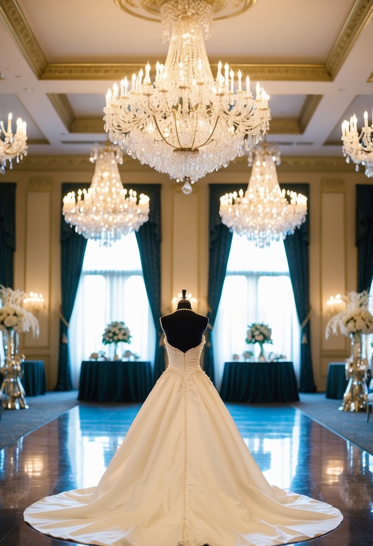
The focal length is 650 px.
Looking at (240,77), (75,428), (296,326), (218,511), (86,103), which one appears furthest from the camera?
(296,326)

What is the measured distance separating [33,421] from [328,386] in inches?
217

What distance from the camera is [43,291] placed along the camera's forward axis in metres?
13.0

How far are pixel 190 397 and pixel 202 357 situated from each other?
827 cm

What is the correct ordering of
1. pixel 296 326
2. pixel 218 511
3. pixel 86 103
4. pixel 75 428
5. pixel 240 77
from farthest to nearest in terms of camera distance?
1. pixel 296 326
2. pixel 86 103
3. pixel 75 428
4. pixel 240 77
5. pixel 218 511

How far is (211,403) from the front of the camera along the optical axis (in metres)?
4.53

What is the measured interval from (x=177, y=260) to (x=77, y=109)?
350 cm

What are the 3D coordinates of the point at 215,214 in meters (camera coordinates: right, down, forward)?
(0.58, -1.16, 12.86)

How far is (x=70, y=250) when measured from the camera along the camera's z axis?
12.9 meters

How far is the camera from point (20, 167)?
13.1 meters

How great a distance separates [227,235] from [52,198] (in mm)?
3621

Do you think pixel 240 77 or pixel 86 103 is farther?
pixel 86 103

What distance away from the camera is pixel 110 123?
6.49 meters

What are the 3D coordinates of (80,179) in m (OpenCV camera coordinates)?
(-2.14, -1.90, 13.17)

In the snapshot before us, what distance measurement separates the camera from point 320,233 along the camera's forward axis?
13061 millimetres

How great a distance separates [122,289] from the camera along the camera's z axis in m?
12.9

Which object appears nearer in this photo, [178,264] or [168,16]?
[168,16]

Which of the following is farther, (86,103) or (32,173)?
(32,173)

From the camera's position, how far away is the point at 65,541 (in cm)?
405

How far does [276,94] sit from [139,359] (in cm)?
569

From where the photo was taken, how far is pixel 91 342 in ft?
42.2

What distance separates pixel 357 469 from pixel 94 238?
5745mm

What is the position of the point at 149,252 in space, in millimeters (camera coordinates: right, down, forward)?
(-727, -405, 12836)
